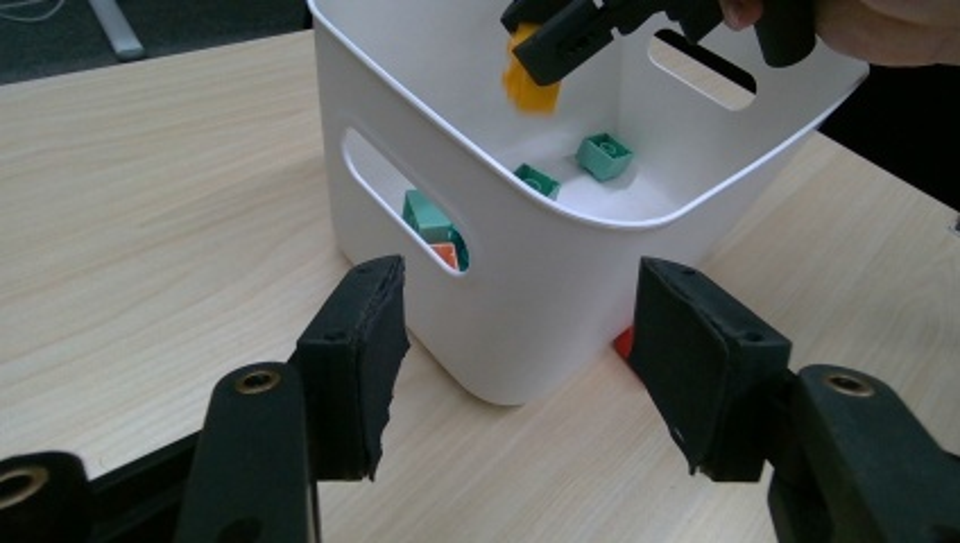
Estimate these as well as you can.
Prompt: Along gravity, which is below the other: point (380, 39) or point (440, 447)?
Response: point (440, 447)

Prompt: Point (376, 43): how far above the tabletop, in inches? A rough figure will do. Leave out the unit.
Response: 5

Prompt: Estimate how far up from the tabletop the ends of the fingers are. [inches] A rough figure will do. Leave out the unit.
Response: 6

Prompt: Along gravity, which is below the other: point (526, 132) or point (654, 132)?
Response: point (526, 132)

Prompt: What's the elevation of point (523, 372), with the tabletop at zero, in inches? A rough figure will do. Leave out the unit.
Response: 2

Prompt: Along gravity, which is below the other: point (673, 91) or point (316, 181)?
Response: point (316, 181)

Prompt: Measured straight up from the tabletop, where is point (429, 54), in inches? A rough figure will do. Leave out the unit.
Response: 4

